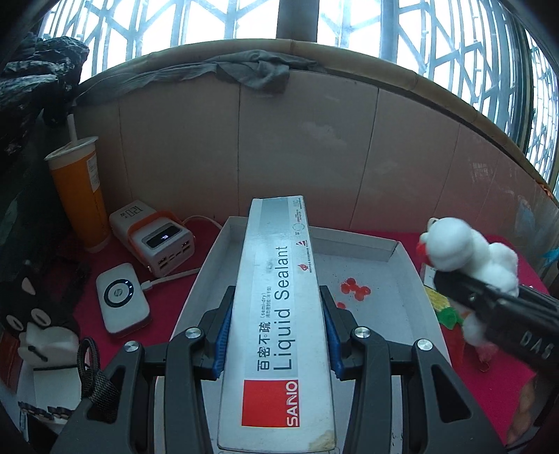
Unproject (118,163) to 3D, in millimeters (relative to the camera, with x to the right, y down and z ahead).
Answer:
(-269, -121, 275)

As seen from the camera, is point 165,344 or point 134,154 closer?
point 165,344

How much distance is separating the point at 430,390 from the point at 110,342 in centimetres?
26.1

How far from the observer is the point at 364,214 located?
0.364m

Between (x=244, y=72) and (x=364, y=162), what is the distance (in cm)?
22.3

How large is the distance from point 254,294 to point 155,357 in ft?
0.182

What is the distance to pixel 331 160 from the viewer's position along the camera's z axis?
30.5cm

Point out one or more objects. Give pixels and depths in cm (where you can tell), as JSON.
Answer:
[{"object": "shallow white cardboard tray", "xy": [401, 275], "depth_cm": 26.2}, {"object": "cardboard wall", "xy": [297, 139], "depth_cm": 28.4}, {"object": "power bank", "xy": [164, 244], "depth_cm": 23.4}, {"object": "white router", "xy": [122, 304], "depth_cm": 18.2}, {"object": "orange cup", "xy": [79, 195]}, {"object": "rabbit", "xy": [464, 251]}]

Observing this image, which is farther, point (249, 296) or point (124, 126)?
point (124, 126)

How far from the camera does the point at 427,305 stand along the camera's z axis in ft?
0.642

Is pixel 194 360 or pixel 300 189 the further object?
pixel 300 189

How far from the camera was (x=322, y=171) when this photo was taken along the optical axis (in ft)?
1.033

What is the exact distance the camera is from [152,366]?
60 millimetres

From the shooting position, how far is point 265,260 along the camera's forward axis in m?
0.120

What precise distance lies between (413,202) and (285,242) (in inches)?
13.61

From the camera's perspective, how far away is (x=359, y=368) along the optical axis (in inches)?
2.49

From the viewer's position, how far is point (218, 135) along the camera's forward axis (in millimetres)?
273

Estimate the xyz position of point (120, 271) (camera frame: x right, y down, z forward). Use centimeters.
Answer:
(-19.9, 4.5, 21.7)
